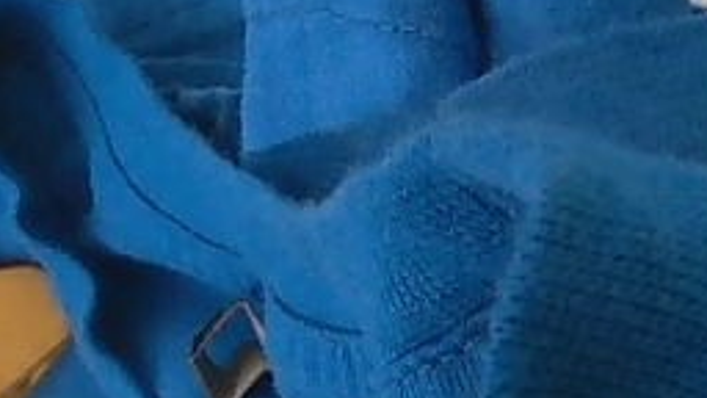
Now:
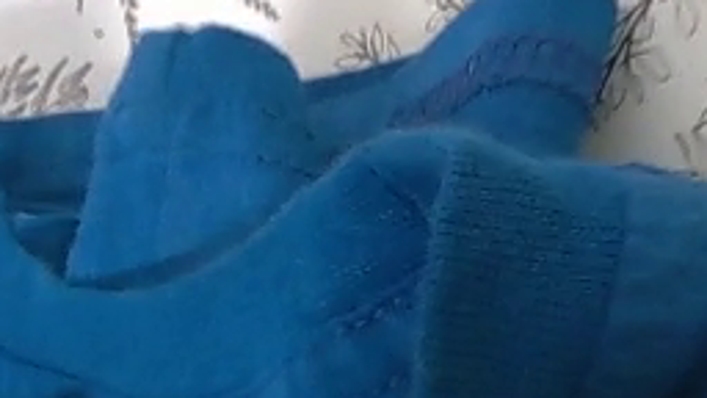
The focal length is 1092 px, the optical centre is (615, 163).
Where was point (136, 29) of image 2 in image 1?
out of view
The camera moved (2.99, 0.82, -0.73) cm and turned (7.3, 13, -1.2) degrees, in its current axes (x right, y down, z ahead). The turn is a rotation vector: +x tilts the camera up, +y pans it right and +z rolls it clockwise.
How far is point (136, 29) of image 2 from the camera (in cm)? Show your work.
In image 1: out of view, so can't triangulate
Depth ≈ 21.4 cm
